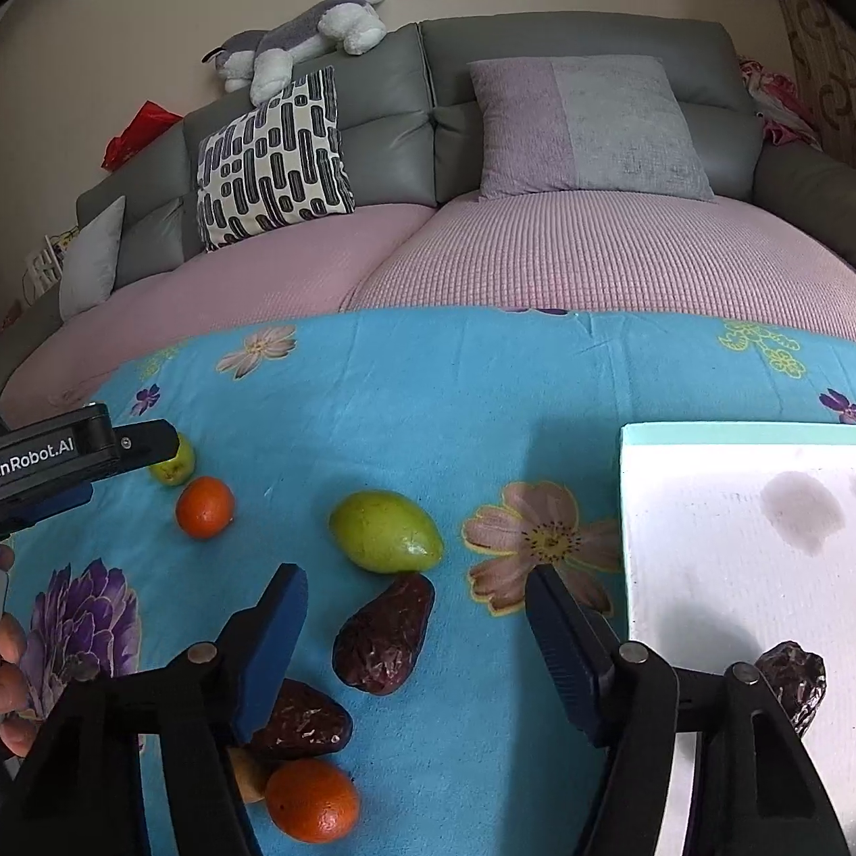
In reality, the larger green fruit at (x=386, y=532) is 4.9 centimeters wide.
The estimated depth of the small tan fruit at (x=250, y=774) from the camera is 11.9 centimeters.
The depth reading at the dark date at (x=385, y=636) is 14.1 centimeters.
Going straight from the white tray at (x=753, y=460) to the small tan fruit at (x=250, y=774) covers 27.5 centimeters.
